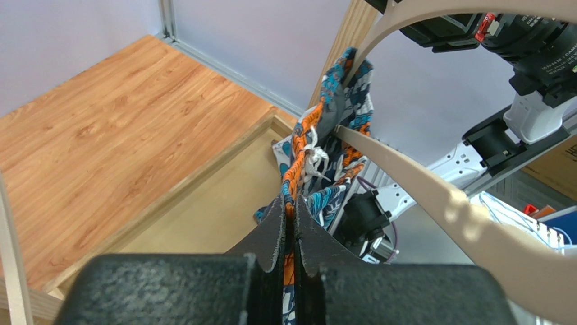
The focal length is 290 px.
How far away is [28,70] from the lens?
2.061 ft

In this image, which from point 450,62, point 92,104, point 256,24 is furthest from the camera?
point 256,24

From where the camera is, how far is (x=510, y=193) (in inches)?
78.80

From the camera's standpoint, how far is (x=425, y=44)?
0.24m

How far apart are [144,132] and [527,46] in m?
0.71

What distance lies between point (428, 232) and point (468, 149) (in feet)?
0.95

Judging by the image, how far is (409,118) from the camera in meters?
0.75

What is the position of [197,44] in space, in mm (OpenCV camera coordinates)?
(-303, -384, 929)

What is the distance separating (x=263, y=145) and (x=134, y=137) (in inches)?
11.92

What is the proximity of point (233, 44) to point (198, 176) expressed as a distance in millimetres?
445

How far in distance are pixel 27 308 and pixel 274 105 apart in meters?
0.71

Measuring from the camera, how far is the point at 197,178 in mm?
630

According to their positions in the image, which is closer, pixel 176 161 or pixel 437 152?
pixel 176 161

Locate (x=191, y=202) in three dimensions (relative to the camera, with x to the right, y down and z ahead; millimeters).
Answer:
(-215, 80, 621)

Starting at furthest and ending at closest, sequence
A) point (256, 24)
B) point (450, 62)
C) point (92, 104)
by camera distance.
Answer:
point (256, 24) → point (92, 104) → point (450, 62)

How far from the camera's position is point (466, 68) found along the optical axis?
60.3 centimetres

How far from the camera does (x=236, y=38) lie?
33.00 inches

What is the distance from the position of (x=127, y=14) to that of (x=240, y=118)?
0.41 meters

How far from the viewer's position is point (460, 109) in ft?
2.20

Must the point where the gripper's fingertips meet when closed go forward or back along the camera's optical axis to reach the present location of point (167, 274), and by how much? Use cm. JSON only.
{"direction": "back", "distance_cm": 11.6}

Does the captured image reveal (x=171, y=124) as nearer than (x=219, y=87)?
Yes

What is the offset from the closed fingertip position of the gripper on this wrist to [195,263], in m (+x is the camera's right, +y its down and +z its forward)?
(-0.010, -0.008, -0.116)

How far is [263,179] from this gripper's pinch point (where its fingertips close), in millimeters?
547

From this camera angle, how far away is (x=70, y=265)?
1.680ft

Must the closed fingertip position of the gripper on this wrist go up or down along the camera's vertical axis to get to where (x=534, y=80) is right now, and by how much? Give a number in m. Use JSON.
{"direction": "up", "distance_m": 0.107}

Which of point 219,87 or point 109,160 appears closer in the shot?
point 109,160

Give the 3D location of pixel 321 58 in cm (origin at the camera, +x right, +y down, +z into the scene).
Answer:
(7.4, -27.5, 75.6)
